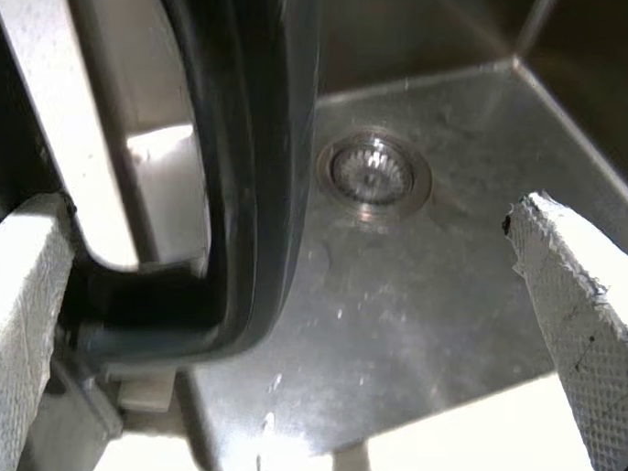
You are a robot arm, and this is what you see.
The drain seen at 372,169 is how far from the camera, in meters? 0.614 m
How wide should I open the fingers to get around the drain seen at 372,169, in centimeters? 11.1 cm
